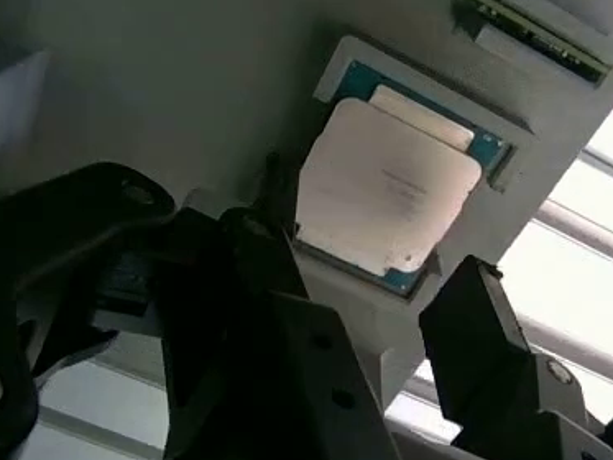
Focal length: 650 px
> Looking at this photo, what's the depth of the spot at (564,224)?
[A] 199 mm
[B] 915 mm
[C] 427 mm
[A] 199 mm
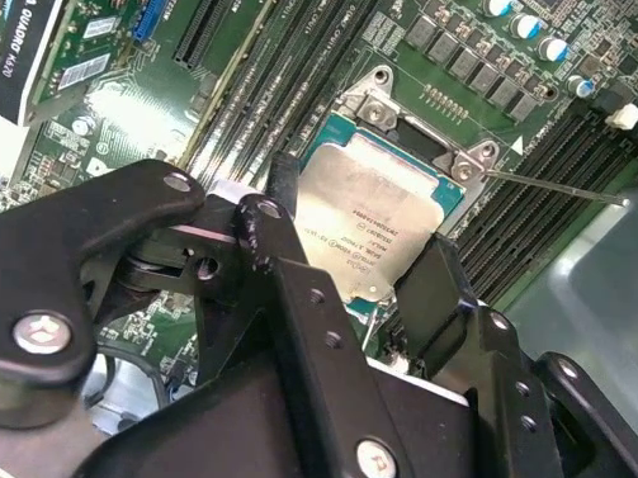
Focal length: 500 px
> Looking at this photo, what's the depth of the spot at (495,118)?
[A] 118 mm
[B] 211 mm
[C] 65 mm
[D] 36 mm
[B] 211 mm
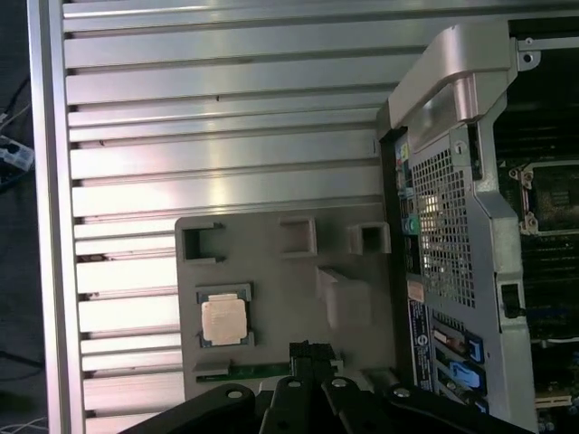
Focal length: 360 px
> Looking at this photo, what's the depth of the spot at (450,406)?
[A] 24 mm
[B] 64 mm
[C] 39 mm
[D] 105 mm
[D] 105 mm
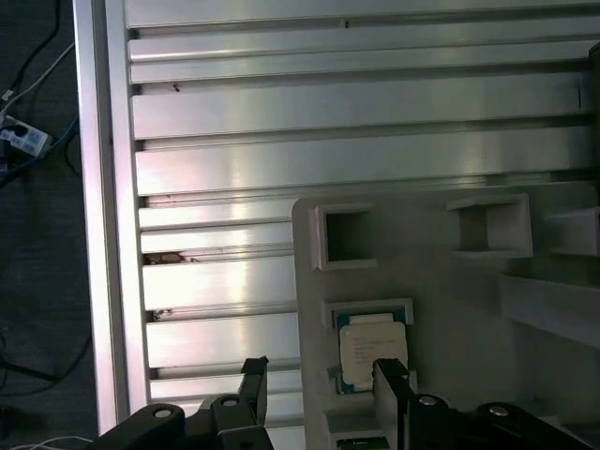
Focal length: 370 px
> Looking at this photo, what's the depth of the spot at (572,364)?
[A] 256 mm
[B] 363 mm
[A] 256 mm
